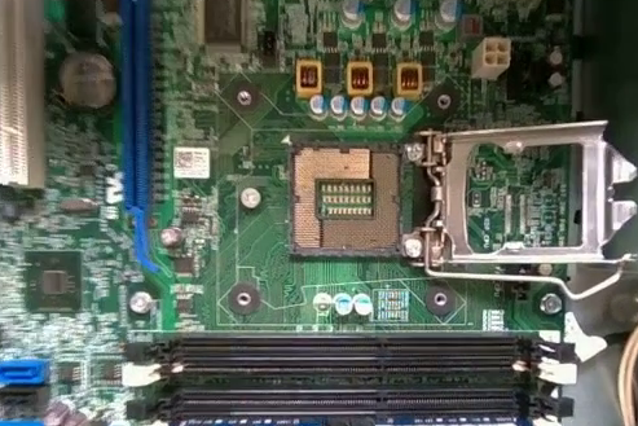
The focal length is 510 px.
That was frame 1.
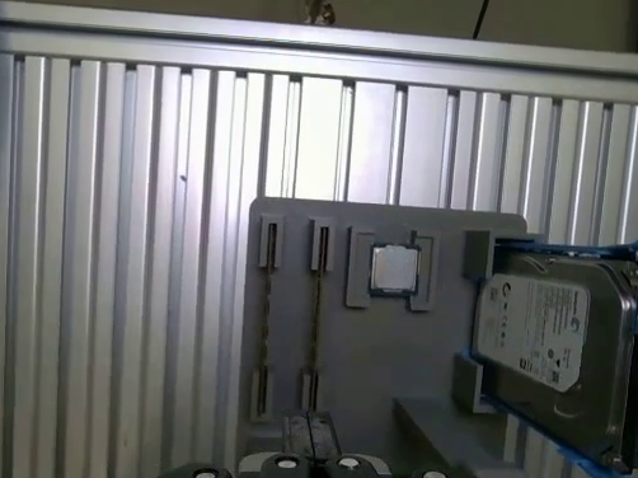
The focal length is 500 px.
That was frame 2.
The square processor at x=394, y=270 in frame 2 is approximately 0.034m in width.
